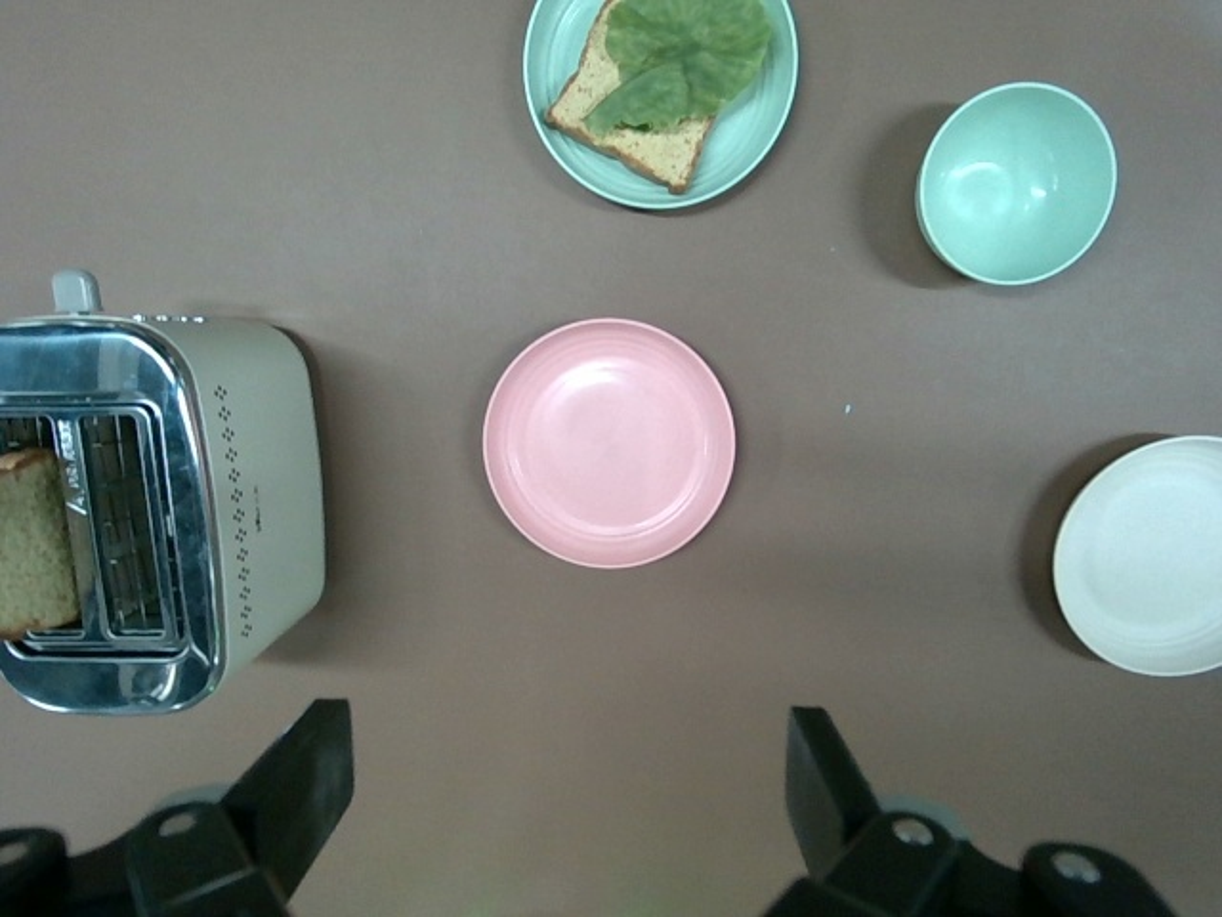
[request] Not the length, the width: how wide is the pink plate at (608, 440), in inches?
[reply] about 8.0 inches
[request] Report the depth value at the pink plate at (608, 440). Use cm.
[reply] about 60.2 centimeters
